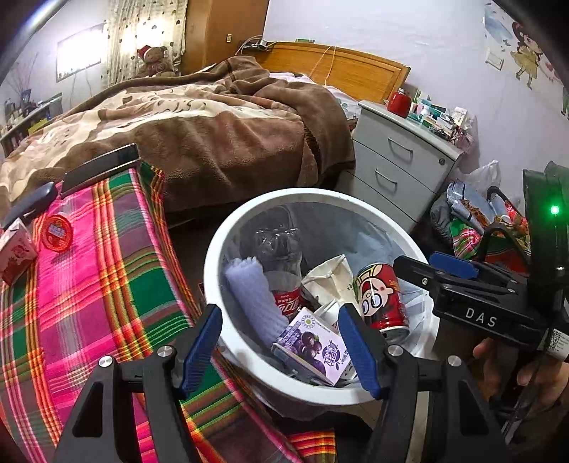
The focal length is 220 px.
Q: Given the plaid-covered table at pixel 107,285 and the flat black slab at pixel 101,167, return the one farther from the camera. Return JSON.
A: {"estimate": "flat black slab"}
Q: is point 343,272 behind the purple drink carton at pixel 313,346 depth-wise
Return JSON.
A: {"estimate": true}
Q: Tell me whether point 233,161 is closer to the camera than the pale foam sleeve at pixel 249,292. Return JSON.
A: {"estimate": false}
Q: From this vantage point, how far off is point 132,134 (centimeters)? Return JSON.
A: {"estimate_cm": 40.8}
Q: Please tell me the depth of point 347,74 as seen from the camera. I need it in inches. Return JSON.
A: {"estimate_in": 34.2}
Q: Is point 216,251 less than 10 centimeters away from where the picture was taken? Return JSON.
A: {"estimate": false}
